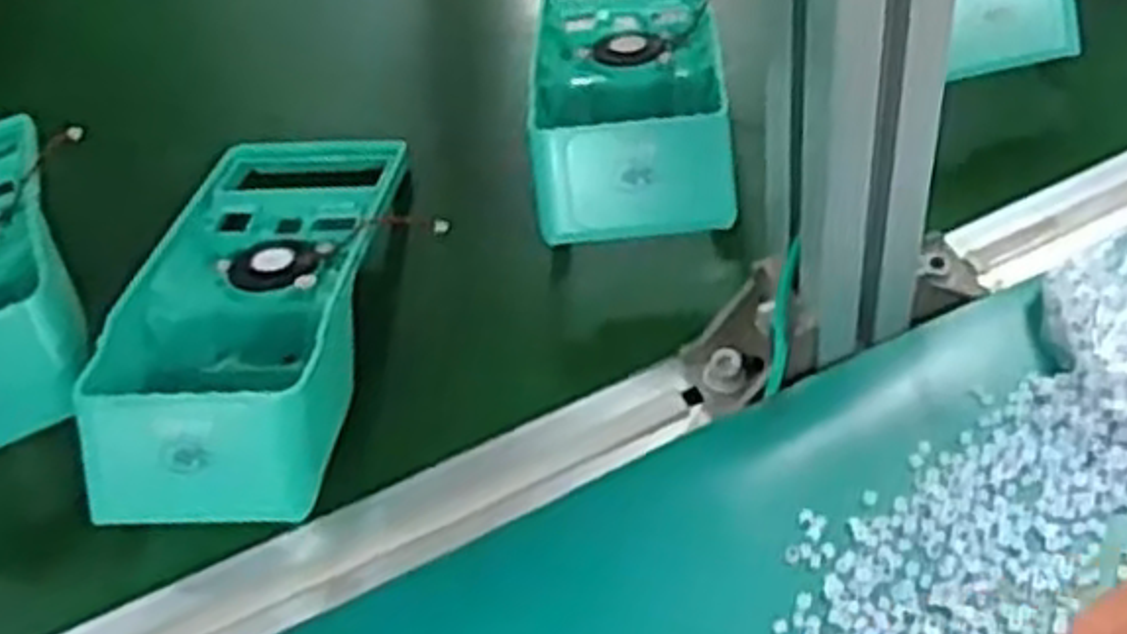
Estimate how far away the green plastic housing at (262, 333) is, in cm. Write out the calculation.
Edges: (277, 143), (181, 525)
True span ≈ 15.2 cm
Span in the image = √((277 - 181)² + (525 - 143)²) = 394 px
Focal length ≈ 1260 px
Distance = focal length × true span / span in the image = 1260 × 15.2 / 394 = 48.6 cm
